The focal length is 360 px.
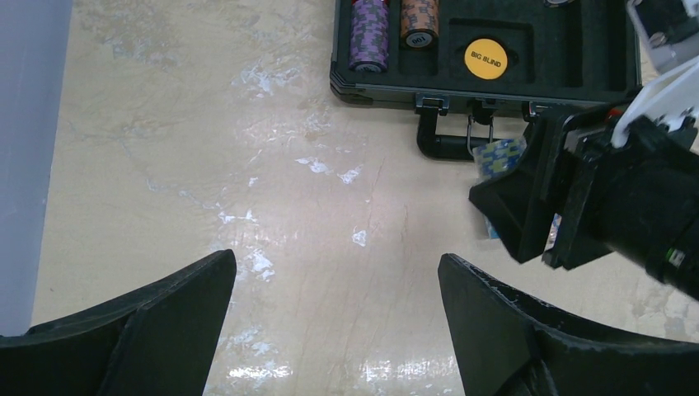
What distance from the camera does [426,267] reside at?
0.394m

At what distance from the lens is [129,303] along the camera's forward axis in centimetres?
8.9

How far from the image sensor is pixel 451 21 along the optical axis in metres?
0.376

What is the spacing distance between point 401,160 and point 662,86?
264 millimetres

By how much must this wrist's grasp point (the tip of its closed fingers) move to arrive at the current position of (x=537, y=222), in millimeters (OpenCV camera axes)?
(118, -11, 64)

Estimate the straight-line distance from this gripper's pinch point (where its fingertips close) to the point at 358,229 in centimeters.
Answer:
24.6

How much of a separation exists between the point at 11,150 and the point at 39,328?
438 mm

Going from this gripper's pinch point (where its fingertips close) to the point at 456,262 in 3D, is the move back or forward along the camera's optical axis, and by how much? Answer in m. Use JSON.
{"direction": "back", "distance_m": 0.023}

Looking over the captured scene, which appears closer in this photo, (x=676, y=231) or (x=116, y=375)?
(x=116, y=375)

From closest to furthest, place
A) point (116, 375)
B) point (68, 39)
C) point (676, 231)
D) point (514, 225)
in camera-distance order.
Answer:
point (116, 375) < point (676, 231) < point (514, 225) < point (68, 39)

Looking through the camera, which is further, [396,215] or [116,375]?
[396,215]

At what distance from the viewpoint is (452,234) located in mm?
400

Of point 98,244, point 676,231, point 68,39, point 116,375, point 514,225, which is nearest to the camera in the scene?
point 116,375

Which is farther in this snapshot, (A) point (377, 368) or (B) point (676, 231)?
(A) point (377, 368)

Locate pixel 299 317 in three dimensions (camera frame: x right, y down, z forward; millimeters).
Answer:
(-58, 126, 380)

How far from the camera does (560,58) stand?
397 mm

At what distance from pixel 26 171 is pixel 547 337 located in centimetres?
50.4

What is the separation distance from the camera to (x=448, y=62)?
36.8cm

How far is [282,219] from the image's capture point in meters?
0.391

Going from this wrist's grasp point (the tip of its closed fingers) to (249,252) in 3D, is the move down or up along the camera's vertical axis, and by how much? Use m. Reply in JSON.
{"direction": "down", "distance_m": 0.033}

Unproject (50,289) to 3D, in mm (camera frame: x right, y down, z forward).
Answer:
(-318, 94, 368)

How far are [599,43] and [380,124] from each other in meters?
0.266

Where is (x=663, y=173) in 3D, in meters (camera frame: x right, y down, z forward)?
(0.146, -0.012, 0.166)

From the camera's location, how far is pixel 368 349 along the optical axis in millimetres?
380

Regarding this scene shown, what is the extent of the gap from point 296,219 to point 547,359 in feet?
1.115

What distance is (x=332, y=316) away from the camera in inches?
15.04

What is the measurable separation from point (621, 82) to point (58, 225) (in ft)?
2.055
